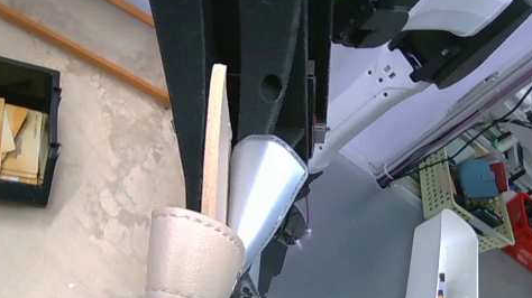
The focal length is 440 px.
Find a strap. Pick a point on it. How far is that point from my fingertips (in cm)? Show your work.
Where the fingertips would meet: pixel (222, 278), depth ~ 14.8 cm
Strap: pixel (194, 262), depth ~ 10.2 cm
Forward = object depth - fingertip depth = 10.2 - 14.8 = -4.6 cm
Right of the fingertips ~ -0.4 cm
Down from the fingertips ~ -1.1 cm
Total distance = sqrt(forward**2 + right**2 + down**2) = sqrt((-4.6)**2 + (-0.4)**2 + (-1.1)**2) = 4.7 cm
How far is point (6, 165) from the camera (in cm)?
53.8
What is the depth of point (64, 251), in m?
0.543
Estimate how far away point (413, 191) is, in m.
1.029
